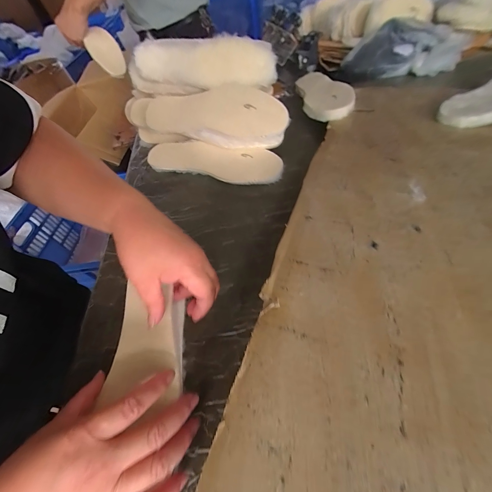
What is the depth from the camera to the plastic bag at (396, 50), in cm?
57.2
